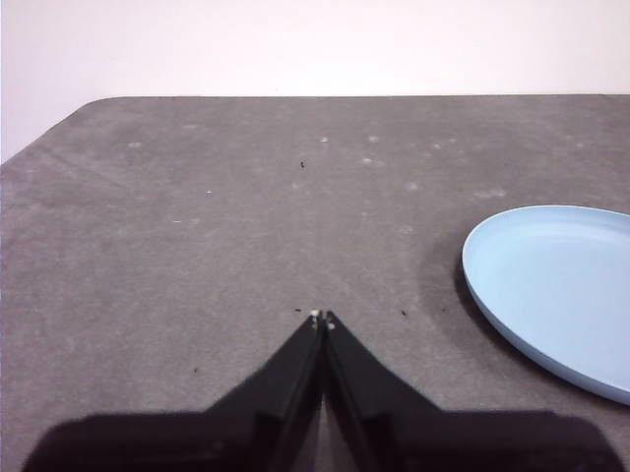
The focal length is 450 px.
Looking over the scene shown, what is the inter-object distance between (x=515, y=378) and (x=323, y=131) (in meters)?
0.43

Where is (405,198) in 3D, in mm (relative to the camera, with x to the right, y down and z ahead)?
(83, -39, 452)

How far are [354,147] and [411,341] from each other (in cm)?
32.9

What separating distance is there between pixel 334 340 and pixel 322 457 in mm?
143

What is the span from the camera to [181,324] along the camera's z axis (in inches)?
11.74

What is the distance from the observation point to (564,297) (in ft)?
1.05

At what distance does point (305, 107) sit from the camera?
2.295 feet

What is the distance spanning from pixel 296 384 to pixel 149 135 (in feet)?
1.89

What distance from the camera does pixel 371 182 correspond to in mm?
482

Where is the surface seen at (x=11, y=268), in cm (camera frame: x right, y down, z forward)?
(-24.0, 2.5, 34.6)

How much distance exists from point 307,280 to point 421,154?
0.28m

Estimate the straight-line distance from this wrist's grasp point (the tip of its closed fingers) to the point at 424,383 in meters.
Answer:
0.15

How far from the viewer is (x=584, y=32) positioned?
2.369ft

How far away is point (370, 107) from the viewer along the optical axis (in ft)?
2.30

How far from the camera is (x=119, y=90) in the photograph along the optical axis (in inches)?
28.93

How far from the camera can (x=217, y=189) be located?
0.46m

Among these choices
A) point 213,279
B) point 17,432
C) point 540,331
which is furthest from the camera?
point 213,279

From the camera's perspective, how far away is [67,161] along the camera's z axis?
20.38 inches

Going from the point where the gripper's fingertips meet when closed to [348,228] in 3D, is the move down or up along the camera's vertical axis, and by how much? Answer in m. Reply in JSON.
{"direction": "up", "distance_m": 0.034}

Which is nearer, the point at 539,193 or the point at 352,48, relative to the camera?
the point at 539,193

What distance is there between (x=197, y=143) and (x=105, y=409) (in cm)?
39.2

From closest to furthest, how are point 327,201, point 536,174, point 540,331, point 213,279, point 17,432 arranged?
point 17,432 → point 540,331 → point 213,279 → point 327,201 → point 536,174

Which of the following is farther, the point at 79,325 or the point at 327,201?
the point at 327,201

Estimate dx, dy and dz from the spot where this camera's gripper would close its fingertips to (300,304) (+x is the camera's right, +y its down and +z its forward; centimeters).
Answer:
(-1.5, 2.1, 18.3)

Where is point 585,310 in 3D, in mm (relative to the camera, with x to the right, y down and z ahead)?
(181, 51, 309)

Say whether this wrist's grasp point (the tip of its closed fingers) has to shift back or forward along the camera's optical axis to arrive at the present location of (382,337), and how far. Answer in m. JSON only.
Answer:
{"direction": "forward", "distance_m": 0.158}

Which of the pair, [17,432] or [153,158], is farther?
[153,158]
